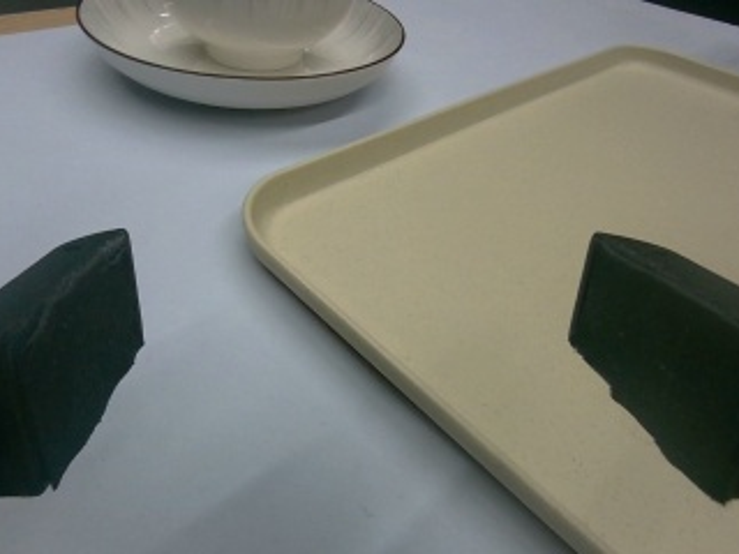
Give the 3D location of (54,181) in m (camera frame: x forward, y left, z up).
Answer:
(0.194, 0.130, 0.040)

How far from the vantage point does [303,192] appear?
0.683ft

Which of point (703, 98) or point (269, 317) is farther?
point (703, 98)

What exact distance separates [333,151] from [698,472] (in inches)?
6.85

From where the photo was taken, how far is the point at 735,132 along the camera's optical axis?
335 mm

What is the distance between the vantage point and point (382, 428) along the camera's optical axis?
0.141m

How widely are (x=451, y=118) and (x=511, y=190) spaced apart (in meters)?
0.054

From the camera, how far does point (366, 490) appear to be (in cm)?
12.7

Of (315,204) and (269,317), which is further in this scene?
(315,204)

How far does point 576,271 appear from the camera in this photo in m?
0.207

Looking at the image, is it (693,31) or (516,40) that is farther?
(693,31)

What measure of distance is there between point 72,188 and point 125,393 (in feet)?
0.345

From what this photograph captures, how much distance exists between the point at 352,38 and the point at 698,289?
0.985 ft

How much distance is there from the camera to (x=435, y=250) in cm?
20.1

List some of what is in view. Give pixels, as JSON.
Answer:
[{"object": "plate", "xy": [132, 54]}]

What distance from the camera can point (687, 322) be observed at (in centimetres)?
7.6

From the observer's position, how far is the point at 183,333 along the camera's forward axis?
0.152 metres

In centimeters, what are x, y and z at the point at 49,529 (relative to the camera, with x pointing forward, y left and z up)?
(10.6, 7.3, -5.8)
